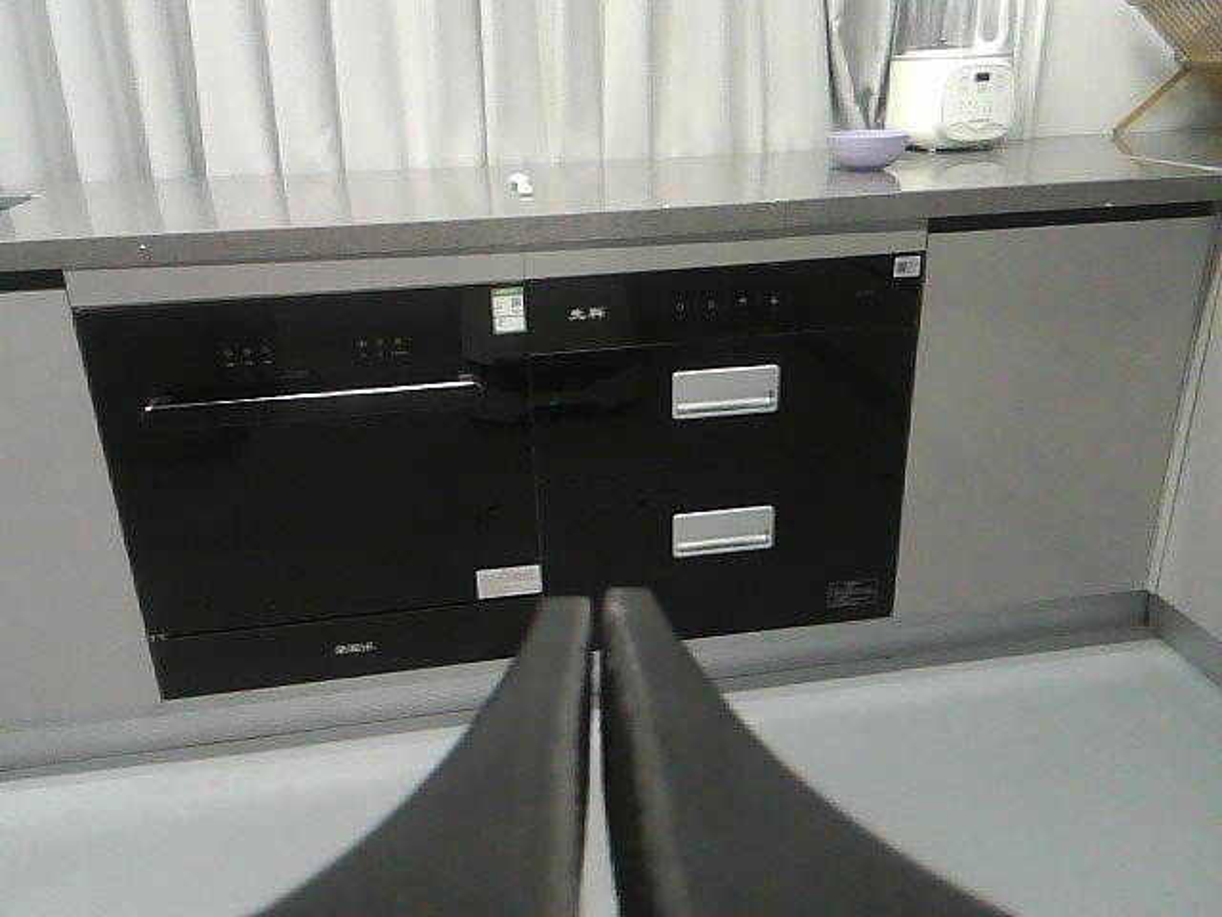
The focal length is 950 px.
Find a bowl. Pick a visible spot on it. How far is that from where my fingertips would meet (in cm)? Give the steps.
Where the fingertips would meet: at (593, 657), depth ~ 12.0 cm
Bowl: at (875, 148), depth ~ 151.1 cm
Forward = object depth - fingertip depth = 151.1 - 12.0 = 139.1 cm
Right of the fingertips ~ 44.8 cm
Down from the fingertips ~ -45.8 cm
Distance = sqrt(forward**2 + right**2 + down**2) = sqrt(139.1**2 + 44.8**2 + (-45.8)**2) = 153.1 cm
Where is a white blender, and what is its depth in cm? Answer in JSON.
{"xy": [951, 48], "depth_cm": 177.2}
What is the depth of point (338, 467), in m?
1.365
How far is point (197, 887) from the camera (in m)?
1.261
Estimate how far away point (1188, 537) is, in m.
1.594
